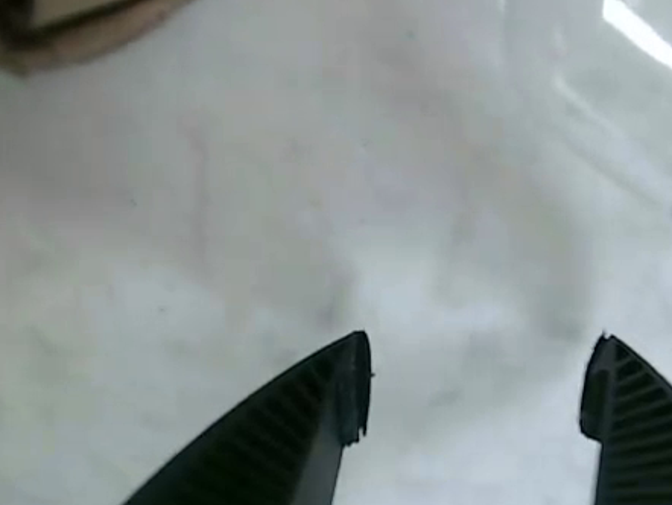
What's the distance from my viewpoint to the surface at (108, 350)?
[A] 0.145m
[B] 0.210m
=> A
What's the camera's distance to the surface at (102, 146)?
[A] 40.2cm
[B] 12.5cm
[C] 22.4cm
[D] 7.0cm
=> B
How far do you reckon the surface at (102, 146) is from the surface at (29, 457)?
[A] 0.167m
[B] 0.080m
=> B
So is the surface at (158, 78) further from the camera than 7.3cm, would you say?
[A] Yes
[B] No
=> A
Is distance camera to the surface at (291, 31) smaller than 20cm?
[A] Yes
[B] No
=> A
